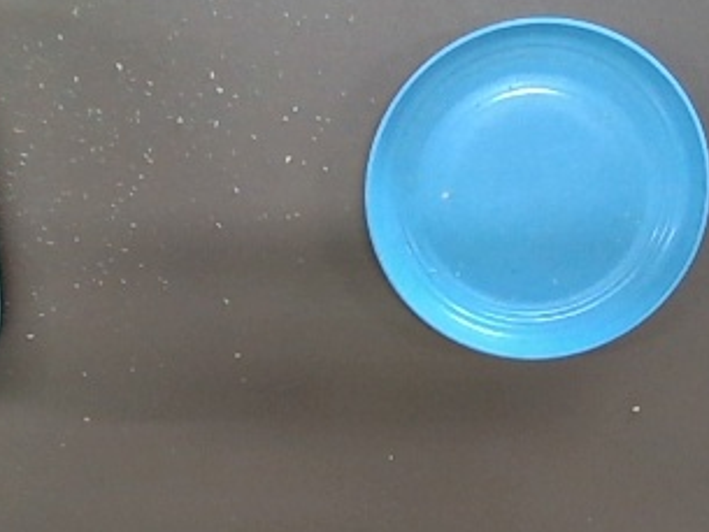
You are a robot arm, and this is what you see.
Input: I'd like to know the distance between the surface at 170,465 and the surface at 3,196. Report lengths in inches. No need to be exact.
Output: 8 in
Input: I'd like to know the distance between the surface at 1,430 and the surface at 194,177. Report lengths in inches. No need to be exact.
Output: 8 in
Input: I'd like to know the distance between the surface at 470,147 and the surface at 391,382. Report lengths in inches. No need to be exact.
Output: 6 in
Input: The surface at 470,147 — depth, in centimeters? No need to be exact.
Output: 53 cm
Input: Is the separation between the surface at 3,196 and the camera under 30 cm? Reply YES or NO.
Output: NO
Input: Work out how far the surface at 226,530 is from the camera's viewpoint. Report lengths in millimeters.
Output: 601 mm
